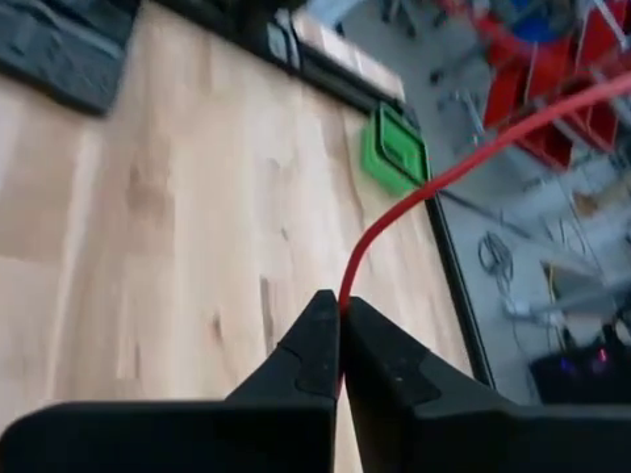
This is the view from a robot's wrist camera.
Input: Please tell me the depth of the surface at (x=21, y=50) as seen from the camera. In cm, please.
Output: Approximately 33.2 centimeters
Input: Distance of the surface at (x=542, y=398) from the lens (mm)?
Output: Approximately 2339 millimeters
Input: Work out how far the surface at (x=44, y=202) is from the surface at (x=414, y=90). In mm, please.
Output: Approximately 3058 millimeters
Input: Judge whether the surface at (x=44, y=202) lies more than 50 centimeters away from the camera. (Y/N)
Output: N
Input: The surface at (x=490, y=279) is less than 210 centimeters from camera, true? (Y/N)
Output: N
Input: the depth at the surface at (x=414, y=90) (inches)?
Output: Approximately 120.1 inches
